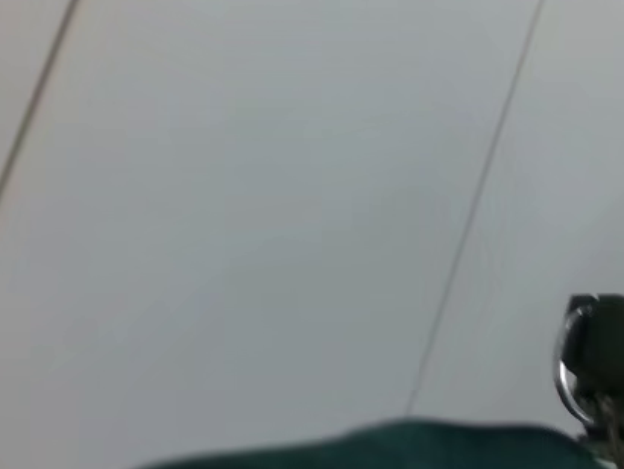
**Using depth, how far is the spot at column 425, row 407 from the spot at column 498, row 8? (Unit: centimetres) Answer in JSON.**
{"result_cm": 30.5}

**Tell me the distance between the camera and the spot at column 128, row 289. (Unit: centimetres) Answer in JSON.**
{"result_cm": 49.7}

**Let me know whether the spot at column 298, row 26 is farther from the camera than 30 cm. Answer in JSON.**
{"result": true}

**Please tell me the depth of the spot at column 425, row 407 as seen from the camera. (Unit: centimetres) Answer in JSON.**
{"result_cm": 70.4}

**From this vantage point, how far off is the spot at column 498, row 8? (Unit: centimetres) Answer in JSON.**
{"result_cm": 69.7}

